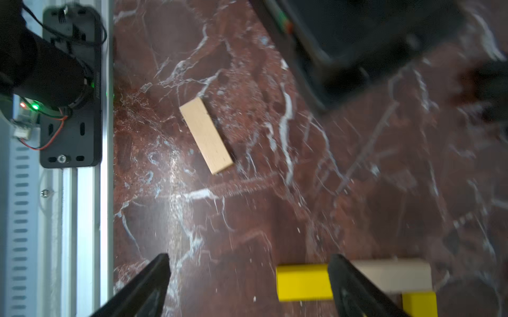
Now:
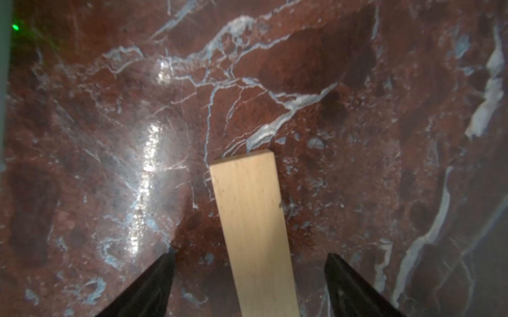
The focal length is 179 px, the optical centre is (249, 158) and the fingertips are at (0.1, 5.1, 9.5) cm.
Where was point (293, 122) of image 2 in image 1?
[209, 88]
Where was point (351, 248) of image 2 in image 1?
[251, 130]
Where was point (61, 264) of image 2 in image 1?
[135, 168]
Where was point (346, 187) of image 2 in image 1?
[239, 105]
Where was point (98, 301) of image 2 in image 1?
[151, 181]
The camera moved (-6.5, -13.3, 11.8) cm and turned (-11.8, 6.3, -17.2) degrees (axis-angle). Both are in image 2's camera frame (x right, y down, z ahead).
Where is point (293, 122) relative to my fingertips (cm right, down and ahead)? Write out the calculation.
In image 1: (209, 88)
Lens distortion: small, but non-square pixels can throw off triangulation
Depth by eye ≈ 9.2 cm
Right of the camera = (x - centre x) · depth / focal length = (293 - 249) · 9.2 / 179 = 2.3 cm
Down from the camera = (y - centre y) · depth / focal length = (122 - 158) · 9.2 / 179 = -1.9 cm
From the fingertips = (right, down, depth) - fingertips = (2.3, -1.9, 9.2) - (0.1, 5.1, 9.5) = (2.2, -7.0, -0.3) cm
Between the fingers? no
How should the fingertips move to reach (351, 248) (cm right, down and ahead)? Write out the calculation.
In image 1: (251, 130)
Lens distortion: small
Without the rotation = (251, 130) rotated by (11.8, -6.3, 17.2) degrees = (245, 90)
Shift in y = 90 - 248 = -158 px
Pixels from centre = 90 - 158 = -68 px
Depth = (focal length · move down - pixels from centre · move ahead) / shift = (179 · (-13.3) - (-68) · 11.8) / (-158) = (-2380.7 - (-802.4)) / (-158) = -1578.3 / (-158) = 10.0 cm
Right of the camera ≈ 5.7 cm
Down from the camera ≈ 4.7 cm
From the fingertips = (right, down, depth) - fingertips = (5.7, 4.7, 10.0) - (0.1, 5.1, 9.5) = (5.6, -0.4, 0.5) cm
Between the fingers? no
